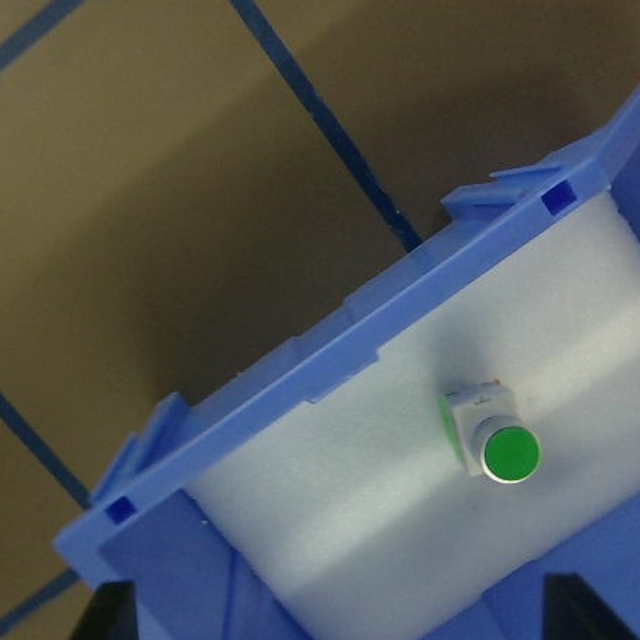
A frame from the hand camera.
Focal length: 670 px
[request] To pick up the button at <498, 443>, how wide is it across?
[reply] 28 mm
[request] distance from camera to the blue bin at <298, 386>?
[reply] 240 mm
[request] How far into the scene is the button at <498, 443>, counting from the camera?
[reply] 318 mm
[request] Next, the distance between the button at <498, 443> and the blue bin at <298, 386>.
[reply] 128 mm
